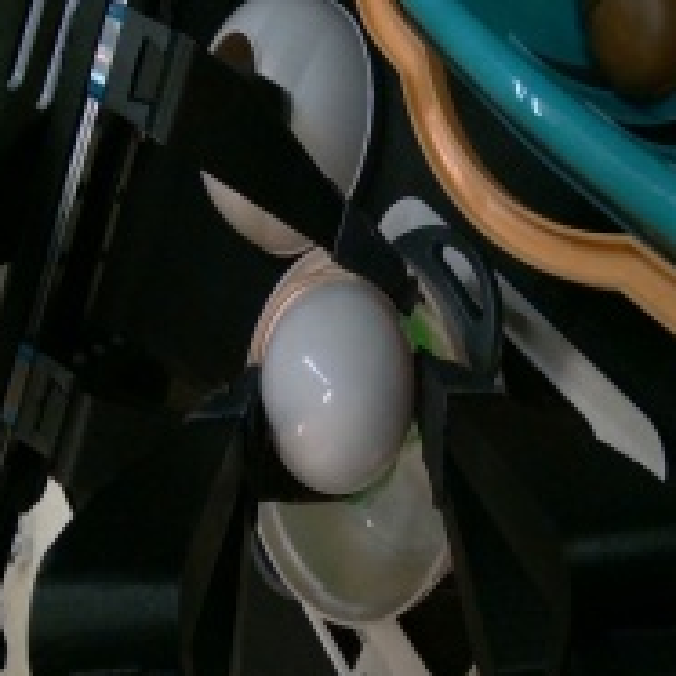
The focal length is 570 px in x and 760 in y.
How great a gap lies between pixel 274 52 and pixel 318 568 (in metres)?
0.195

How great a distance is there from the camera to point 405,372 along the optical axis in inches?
5.18

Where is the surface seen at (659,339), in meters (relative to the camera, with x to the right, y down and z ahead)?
(0.125, 0.000, 0.226)

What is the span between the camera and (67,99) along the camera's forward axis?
5.62 inches

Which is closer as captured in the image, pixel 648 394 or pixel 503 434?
pixel 503 434

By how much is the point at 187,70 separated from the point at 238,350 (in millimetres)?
261

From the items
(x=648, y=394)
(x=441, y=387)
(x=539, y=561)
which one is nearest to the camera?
(x=539, y=561)

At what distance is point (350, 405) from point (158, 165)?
0.405 meters

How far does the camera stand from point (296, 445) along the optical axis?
0.126 metres

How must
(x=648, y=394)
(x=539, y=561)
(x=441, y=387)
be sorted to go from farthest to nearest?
1. (x=648, y=394)
2. (x=441, y=387)
3. (x=539, y=561)

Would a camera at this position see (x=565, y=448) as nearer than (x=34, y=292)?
Yes

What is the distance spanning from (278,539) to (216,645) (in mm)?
145

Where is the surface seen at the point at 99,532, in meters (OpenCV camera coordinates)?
(-0.033, 0.020, 0.077)

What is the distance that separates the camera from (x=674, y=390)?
0.223 metres

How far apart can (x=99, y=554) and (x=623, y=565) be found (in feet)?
0.220

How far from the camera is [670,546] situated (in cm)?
7.5

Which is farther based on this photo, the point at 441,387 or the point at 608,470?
the point at 441,387

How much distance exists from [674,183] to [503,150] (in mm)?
151

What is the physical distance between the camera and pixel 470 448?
105mm

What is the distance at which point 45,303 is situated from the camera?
152 mm

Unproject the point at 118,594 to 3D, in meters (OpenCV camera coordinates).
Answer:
(-0.027, 0.024, 0.070)

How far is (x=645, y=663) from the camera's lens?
73 millimetres

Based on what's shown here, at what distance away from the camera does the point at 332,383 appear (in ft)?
0.407
